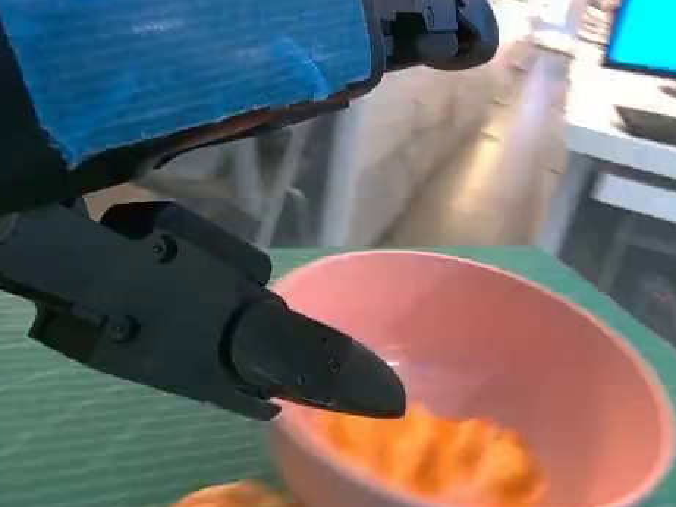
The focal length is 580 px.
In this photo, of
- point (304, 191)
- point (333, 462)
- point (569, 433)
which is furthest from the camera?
point (304, 191)

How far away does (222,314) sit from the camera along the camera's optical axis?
0.094 metres

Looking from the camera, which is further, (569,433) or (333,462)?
(569,433)

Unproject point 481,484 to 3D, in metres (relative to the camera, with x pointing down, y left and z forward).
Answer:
(0.100, -0.062, 0.245)

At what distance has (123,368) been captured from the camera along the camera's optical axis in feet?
0.273

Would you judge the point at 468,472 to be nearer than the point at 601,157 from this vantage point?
Yes

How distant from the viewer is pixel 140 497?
282 mm

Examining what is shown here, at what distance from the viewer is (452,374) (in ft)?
1.142

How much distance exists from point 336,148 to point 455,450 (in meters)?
1.210

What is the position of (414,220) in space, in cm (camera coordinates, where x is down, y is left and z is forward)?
(-13.0, -30.2, 224.6)

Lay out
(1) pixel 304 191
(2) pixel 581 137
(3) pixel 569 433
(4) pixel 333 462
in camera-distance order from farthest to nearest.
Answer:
(1) pixel 304 191, (2) pixel 581 137, (3) pixel 569 433, (4) pixel 333 462

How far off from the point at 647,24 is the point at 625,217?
364 millimetres

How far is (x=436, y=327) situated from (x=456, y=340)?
0.015 metres

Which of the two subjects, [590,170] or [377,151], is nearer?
[590,170]

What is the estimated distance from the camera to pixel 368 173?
5.328 feet

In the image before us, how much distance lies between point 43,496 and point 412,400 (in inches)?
7.63

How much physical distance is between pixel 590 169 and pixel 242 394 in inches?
43.49

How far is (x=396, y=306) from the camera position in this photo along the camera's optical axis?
0.347 meters

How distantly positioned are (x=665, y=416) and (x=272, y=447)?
6.72 inches

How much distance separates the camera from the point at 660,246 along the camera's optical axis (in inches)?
44.15

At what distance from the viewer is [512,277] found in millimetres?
335

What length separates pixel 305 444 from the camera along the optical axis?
0.665 feet

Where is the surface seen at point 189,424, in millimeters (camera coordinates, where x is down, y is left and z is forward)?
(96, 82, 329)
